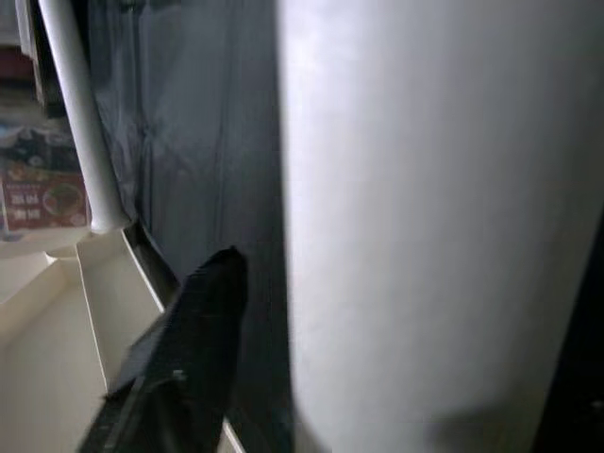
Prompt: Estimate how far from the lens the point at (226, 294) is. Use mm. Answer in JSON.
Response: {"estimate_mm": 80}

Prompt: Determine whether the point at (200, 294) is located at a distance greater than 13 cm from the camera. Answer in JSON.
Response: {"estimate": false}

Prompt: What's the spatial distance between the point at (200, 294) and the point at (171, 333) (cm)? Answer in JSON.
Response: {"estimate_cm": 1.0}

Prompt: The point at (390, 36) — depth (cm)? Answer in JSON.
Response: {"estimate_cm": 5.1}

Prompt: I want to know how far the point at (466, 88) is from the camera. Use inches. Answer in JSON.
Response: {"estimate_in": 2.0}

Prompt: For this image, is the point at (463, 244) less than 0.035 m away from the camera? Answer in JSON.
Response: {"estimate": false}

